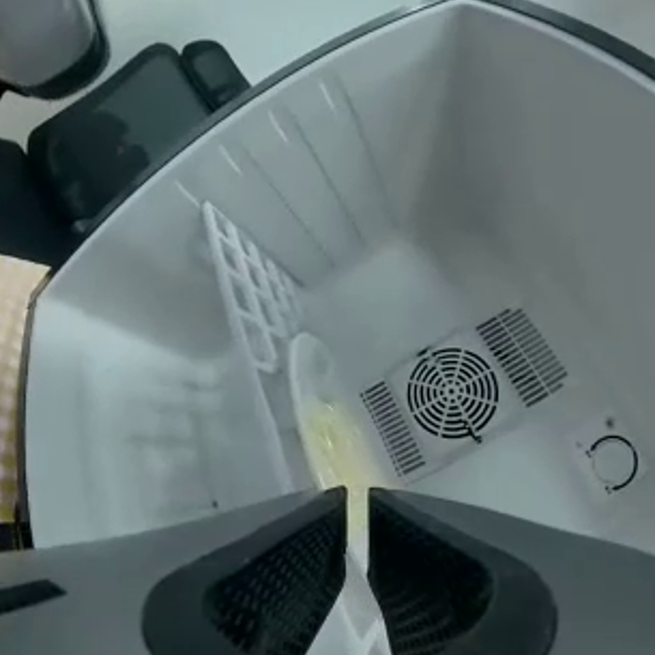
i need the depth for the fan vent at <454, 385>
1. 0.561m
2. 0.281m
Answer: 2
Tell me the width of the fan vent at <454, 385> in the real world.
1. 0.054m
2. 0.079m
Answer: 2
